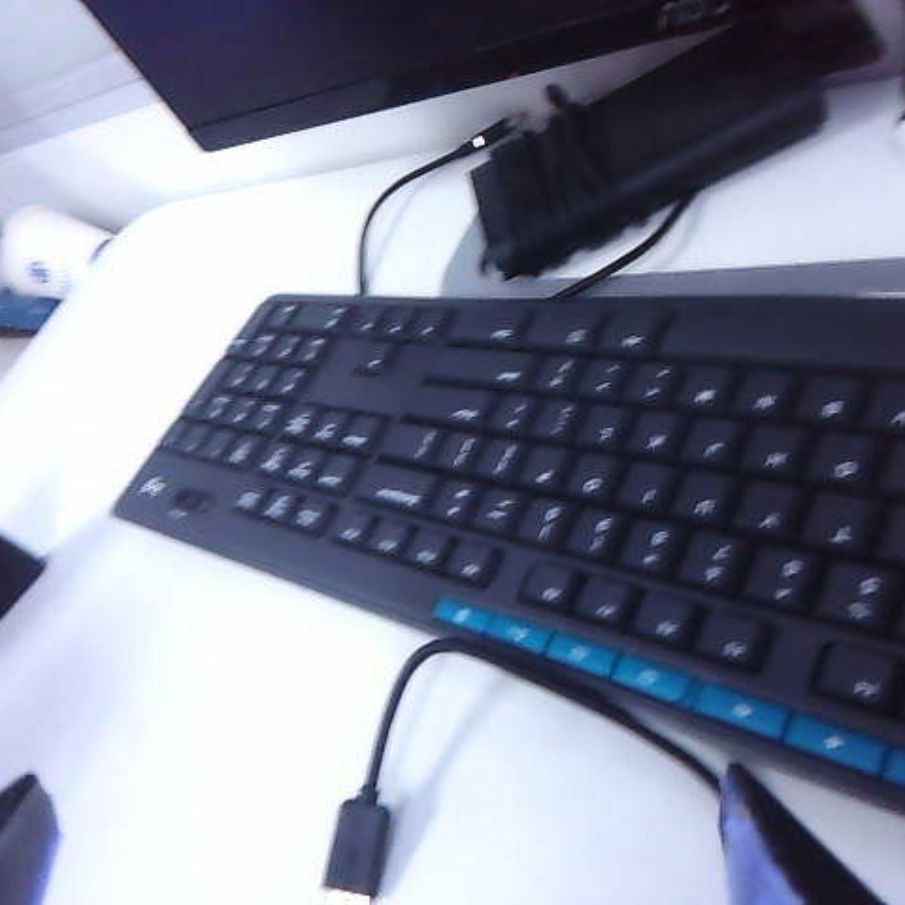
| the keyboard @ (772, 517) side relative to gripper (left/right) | right |
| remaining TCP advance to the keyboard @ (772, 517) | 13.1 centimetres |
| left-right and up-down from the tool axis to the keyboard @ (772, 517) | right by 8.9 centimetres / down by 5.8 centimetres |
